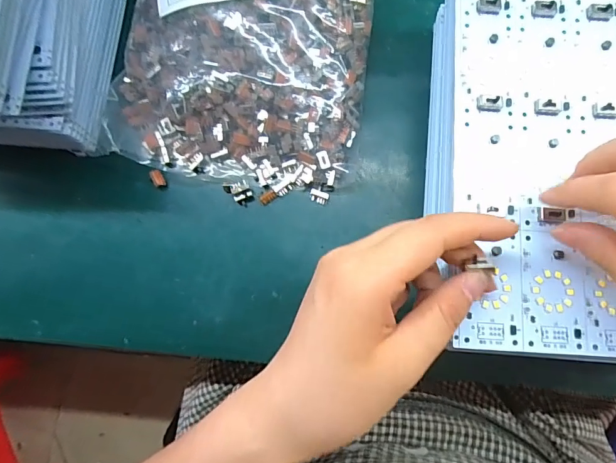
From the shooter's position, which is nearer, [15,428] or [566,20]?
[566,20]

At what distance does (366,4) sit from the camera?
0.966 ft

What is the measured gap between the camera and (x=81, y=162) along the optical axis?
0.309 meters

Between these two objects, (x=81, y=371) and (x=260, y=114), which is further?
(x=81, y=371)

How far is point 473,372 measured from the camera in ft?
1.259

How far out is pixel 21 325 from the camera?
31.4 centimetres

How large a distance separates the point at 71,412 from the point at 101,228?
0.873 meters

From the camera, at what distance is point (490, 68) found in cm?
21.8

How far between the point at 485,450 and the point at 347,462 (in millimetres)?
150

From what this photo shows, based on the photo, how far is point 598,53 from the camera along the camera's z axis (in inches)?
8.39

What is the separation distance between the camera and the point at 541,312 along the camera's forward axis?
7.90 inches

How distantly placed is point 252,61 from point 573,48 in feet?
0.679

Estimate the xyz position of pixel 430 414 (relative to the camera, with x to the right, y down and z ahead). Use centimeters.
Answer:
(9.4, 13.6, 31.5)

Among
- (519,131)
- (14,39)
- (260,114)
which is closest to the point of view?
(519,131)

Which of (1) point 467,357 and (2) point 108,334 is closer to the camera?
(2) point 108,334

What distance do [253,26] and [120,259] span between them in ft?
0.623

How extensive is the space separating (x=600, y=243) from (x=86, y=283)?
1.048 ft

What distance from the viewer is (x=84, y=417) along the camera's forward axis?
1023 millimetres

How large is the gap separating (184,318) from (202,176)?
102mm

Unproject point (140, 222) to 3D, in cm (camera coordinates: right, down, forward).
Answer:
(-12.0, -0.8, 31.6)

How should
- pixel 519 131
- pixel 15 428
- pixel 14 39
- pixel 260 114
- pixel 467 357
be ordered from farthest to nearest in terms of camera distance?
pixel 15 428
pixel 467 357
pixel 260 114
pixel 14 39
pixel 519 131

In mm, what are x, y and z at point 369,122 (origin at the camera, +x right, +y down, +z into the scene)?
(48, -84, 309)

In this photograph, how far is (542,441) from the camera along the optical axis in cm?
36.4
